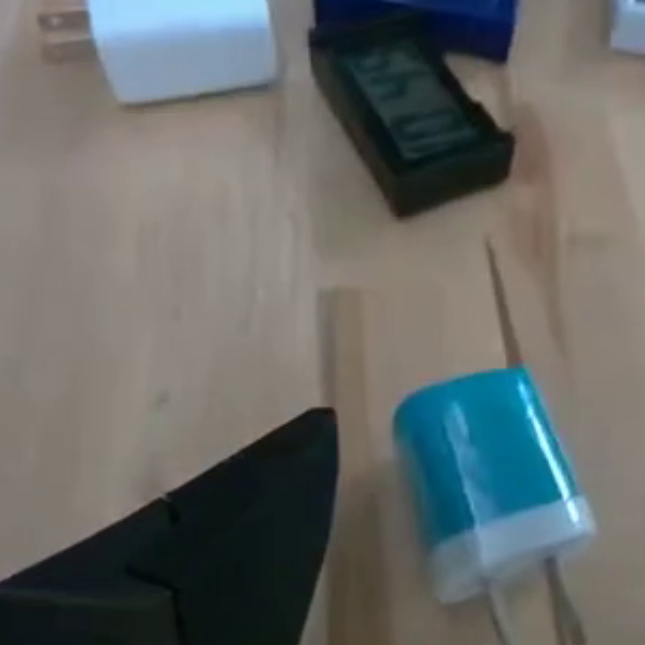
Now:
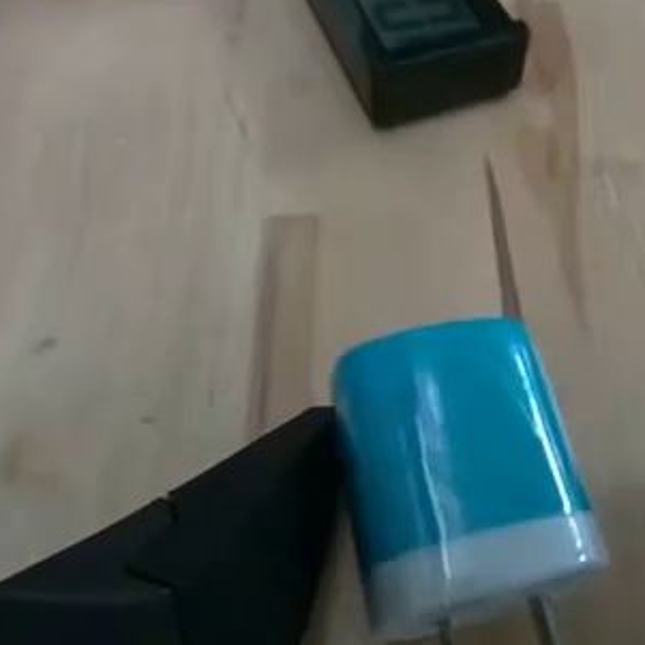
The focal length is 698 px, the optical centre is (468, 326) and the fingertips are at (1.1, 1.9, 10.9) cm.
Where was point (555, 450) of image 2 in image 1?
[554, 456]
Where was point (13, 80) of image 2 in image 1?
[106, 188]
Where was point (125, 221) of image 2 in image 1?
[209, 299]
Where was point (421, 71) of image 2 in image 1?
[433, 176]
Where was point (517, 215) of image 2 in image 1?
[513, 281]
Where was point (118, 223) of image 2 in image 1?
[204, 301]
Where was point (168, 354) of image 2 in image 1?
[255, 402]
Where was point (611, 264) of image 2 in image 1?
[587, 317]
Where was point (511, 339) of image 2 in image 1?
[519, 383]
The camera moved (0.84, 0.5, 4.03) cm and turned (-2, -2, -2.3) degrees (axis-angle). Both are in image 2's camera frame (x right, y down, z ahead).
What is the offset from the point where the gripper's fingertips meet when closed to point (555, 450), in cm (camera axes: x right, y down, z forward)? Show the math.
Match in image 1: (554, 456)
Lens distortion: small, but the shift is too small to rely on once the turn is undone
Estimated depth ≈ 8.8 cm
Right of the camera = (x − centre x) × depth ÷ focal length = (555 − 468) × 8.8 ÷ 698 = 1.1 cm
Down from the camera = (y − centre y) × depth ÷ focal length = (450 − 326) × 8.8 ÷ 698 = 1.6 cm
Offset = (right, down, depth) − fingertips = (1.1, 1.6, 8.8) − (1.1, 1.9, 10.9) = (0.0, -0.3, -2.1) cm
Is that point where the fingertips would close? maybe
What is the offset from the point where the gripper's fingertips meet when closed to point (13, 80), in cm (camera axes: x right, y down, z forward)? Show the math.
Match in image 1: (106, 188)
Lens distortion: small
Corrected for the turn = (106, 188) rotated by (2, 2, 2.3) degrees = (140, 151)
Disparity in x = 140 − 13 = 127 px
Pixels from centre = 140 − 468 = -328 px
Depth = (focal length × move right − pixels from centre × move ahead) ÷ disparity = (698 × 0.84 − (-328) × 4.03) ÷ 127 = (586.32 − (-1321.84)) ÷ 127 = 1908.16 ÷ 127 = 15.0 cm
Right of the camera ≈ -9.9 cm
Down from the camera ≈ -5.4 cm
Offset = (right, down, depth) − fingertips = (-9.9, -5.4, 15.0) − (1.1, 1.9, 10.9) = (-11.0, -7.3, 4.1) cm
Is that point where the fingertips would close? no
